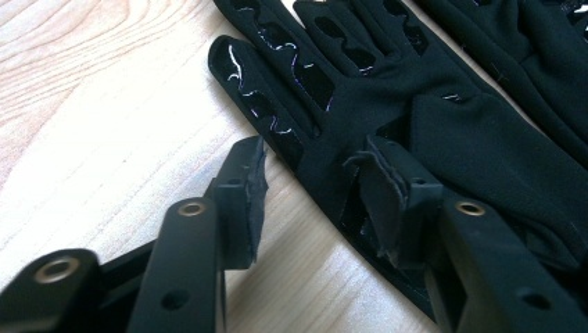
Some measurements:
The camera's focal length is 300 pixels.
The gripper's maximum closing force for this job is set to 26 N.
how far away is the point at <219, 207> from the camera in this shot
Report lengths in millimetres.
roughly 73 mm
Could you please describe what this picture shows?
A robot gripper's two dark jaws are in front of black fabric items, including a glove with shiny patches, on a light wooden surface.
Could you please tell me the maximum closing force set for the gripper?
26 N
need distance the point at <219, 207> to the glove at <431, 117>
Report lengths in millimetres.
roughly 95 mm
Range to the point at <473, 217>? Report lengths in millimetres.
roughly 68 mm
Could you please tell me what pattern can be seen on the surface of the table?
Light wood grain
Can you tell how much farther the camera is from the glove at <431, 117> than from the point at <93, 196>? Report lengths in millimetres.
roughly 24 mm
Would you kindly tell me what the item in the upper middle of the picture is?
It is a black glove with shiny patches on its fingers.
